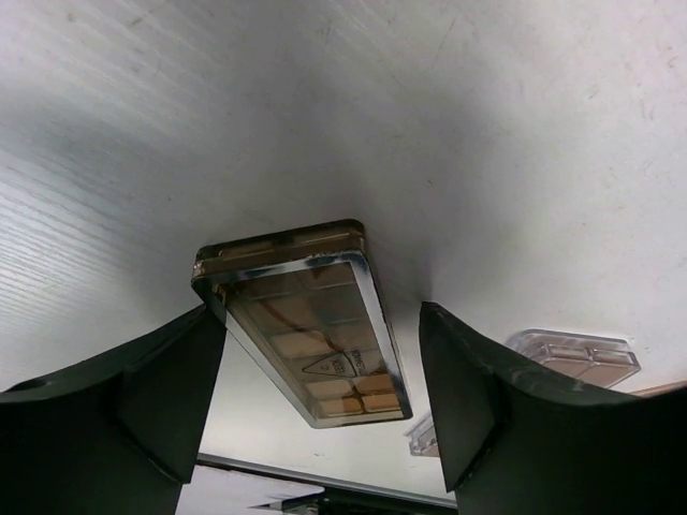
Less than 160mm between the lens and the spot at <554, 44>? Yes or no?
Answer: Yes.
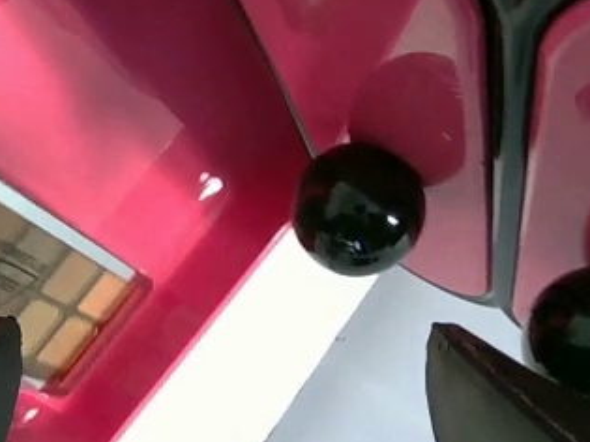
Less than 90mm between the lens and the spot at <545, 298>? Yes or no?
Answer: No.
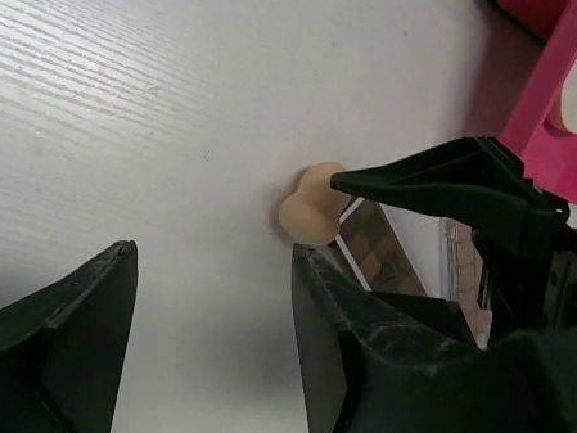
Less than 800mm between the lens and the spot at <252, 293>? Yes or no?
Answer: Yes.
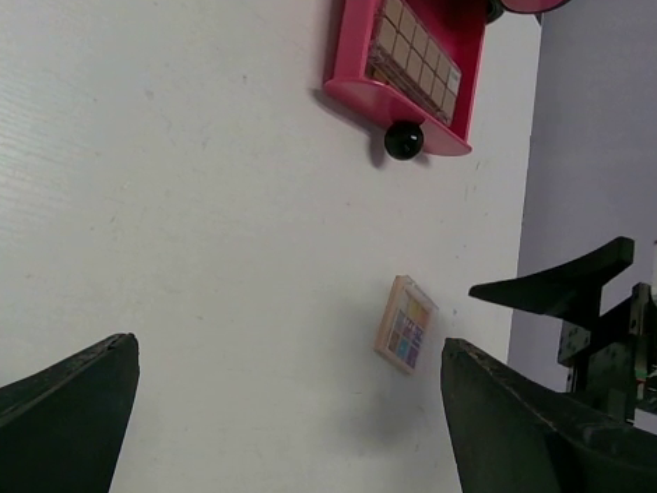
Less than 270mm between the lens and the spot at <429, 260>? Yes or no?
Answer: No.
